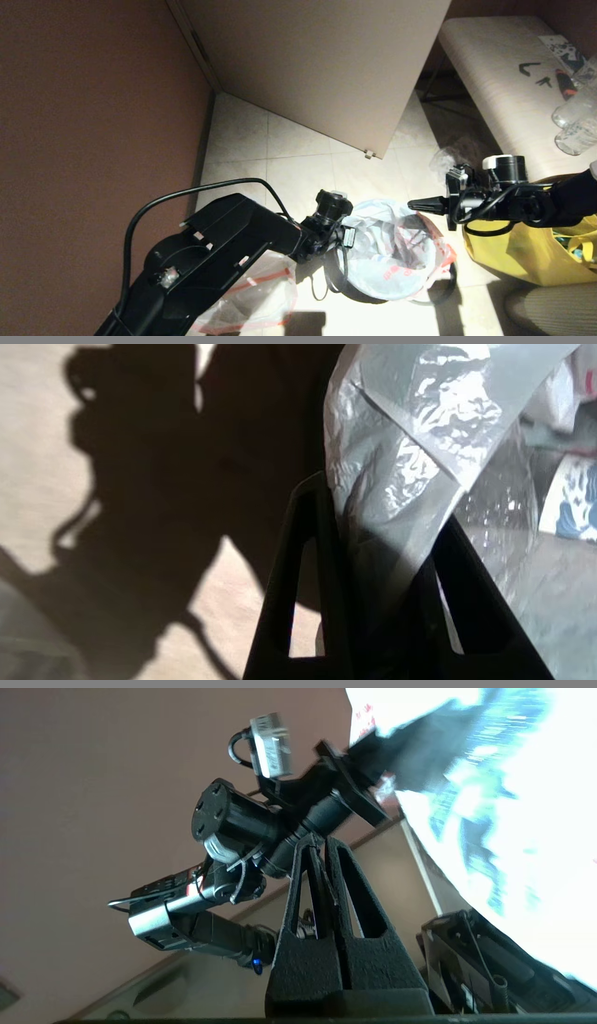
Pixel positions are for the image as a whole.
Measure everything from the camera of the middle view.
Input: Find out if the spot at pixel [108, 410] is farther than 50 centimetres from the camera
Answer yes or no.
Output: no
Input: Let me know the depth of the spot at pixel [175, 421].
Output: approx. 36.2 centimetres
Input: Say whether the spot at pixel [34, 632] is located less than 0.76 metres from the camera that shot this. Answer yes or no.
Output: yes
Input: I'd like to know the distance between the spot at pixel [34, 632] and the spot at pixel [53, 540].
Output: approx. 6.2 centimetres
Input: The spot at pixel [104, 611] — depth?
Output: approx. 37.9 centimetres
